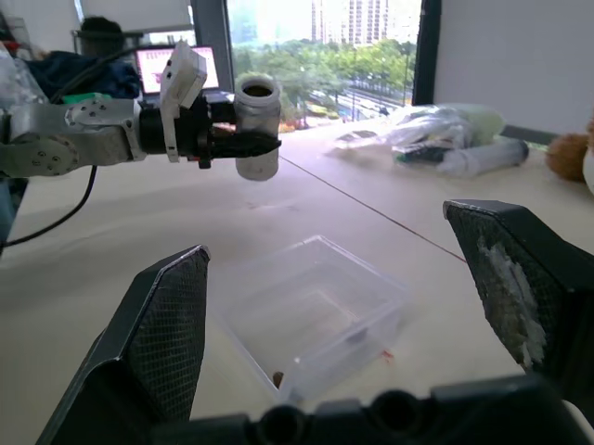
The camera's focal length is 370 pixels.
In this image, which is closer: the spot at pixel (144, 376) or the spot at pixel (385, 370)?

The spot at pixel (144, 376).

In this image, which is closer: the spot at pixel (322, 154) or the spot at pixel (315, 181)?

The spot at pixel (315, 181).

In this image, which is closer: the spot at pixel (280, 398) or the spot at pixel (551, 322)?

The spot at pixel (551, 322).

